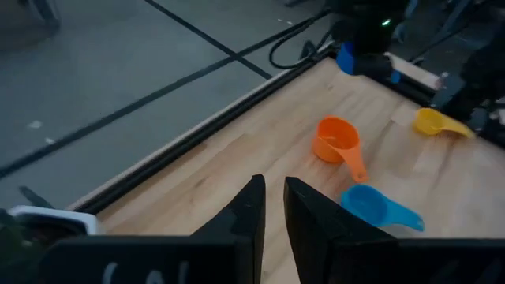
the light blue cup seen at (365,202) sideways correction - 18 centimeters to the right
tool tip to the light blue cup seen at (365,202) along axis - 28 centimeters
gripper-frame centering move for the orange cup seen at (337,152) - 14 centimeters to the right, 12 centimeters down
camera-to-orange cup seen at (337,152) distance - 48 centimeters
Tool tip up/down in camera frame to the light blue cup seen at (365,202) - down
